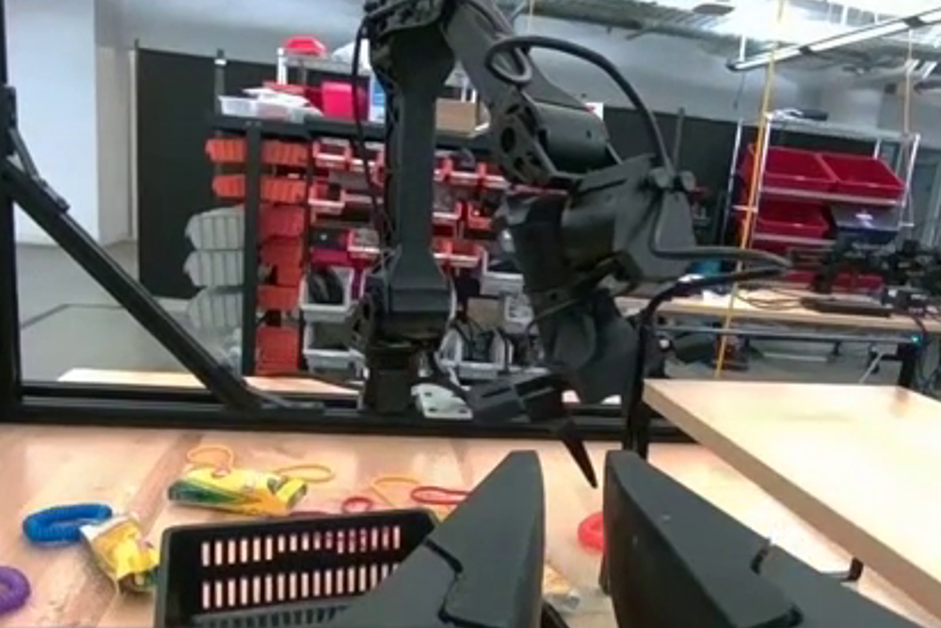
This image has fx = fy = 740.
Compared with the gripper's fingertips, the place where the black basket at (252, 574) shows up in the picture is lower.
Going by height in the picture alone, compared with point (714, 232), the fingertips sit lower.
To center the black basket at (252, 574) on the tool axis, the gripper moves 0.152 metres left and 0.211 metres down.
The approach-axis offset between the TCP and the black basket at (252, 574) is 0.255 metres.
